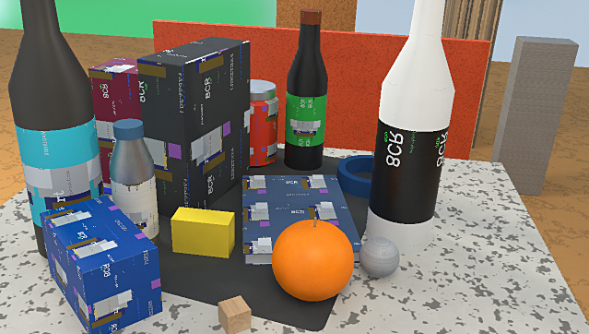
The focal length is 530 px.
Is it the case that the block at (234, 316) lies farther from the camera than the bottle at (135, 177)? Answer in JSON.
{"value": false}
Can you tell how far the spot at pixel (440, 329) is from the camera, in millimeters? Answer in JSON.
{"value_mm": 499}
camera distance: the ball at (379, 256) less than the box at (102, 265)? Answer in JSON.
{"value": false}
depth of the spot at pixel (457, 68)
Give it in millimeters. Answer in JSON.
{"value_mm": 1086}
